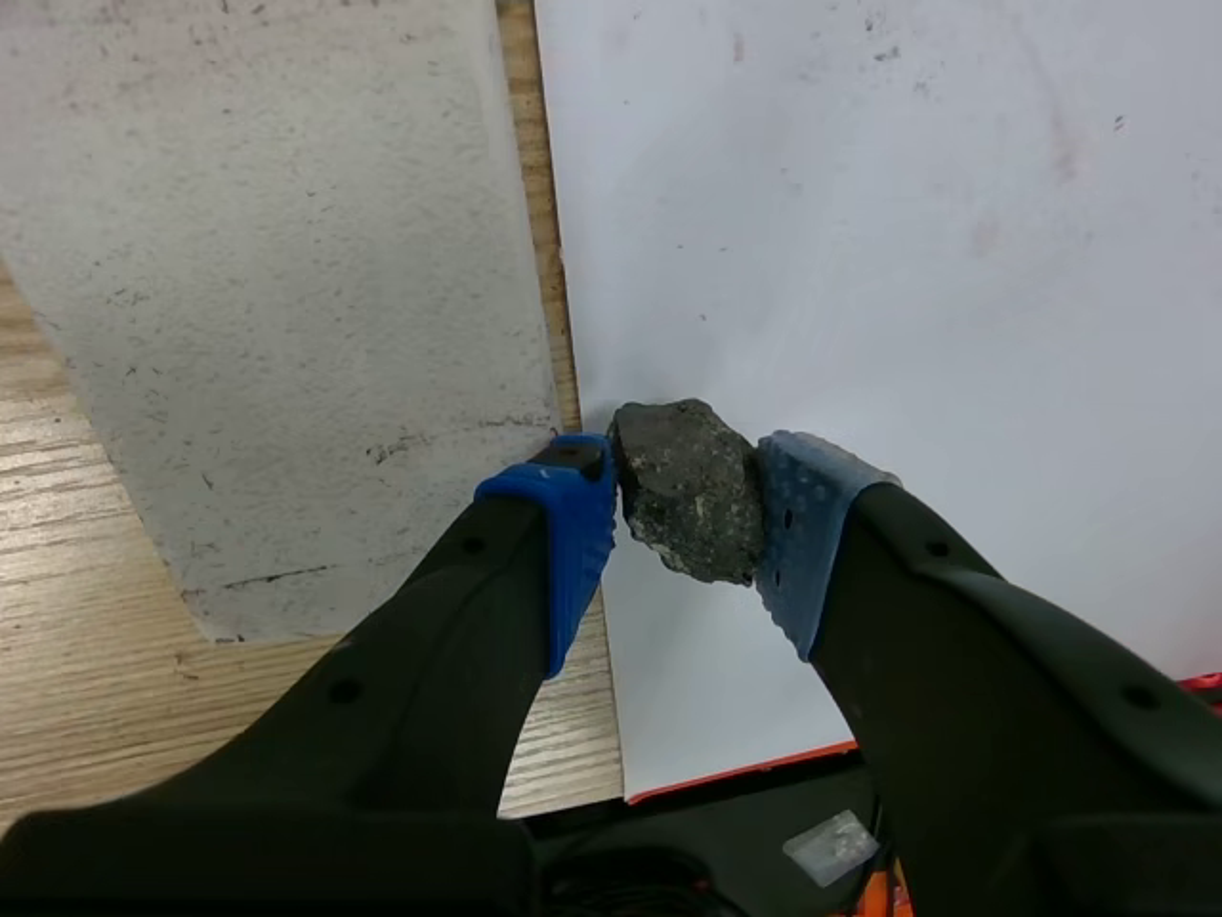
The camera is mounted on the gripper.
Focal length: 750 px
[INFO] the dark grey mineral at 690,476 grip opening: 22 millimetres
